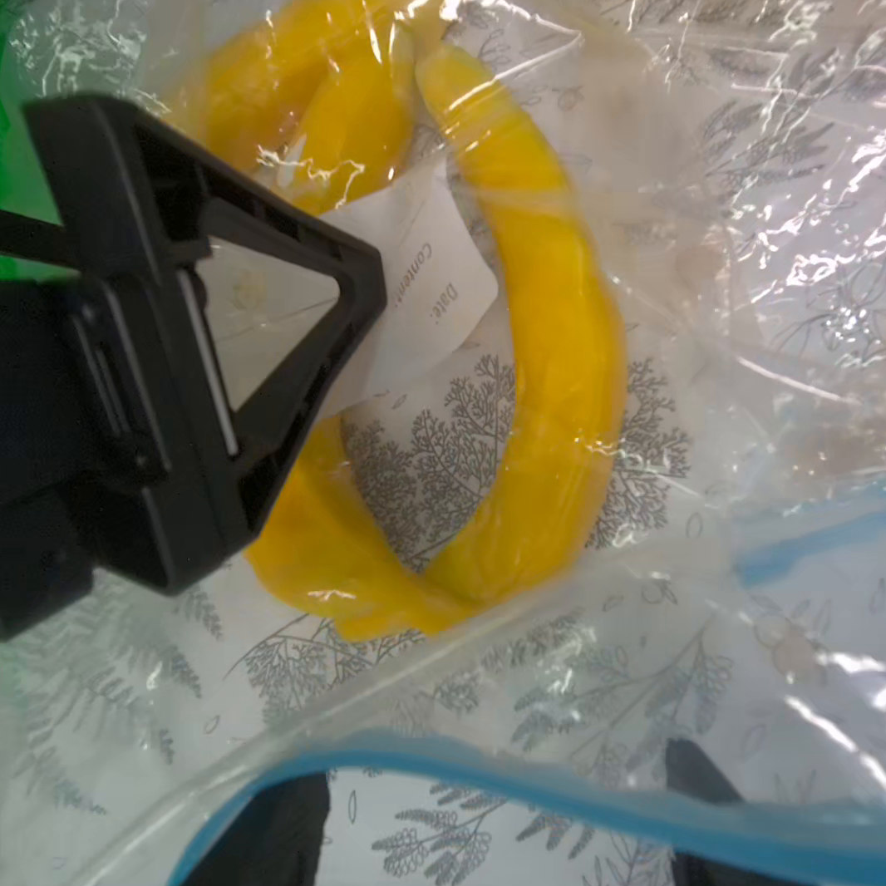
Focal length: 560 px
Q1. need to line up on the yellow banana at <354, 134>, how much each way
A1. 45 mm to the left and 94 mm up in the end effector's frame.

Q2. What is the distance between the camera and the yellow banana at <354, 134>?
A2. I'd estimate 183 mm.

